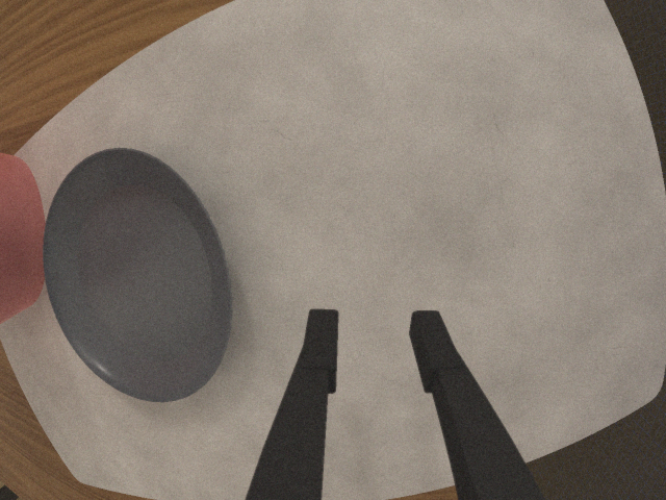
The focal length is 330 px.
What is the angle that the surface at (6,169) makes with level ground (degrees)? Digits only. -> 82
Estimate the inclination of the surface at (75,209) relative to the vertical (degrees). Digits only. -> 54
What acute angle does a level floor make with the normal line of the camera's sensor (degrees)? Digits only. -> 79
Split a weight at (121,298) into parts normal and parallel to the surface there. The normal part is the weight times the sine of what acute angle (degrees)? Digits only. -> 90
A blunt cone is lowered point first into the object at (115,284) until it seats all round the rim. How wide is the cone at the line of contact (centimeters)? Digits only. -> 14.6
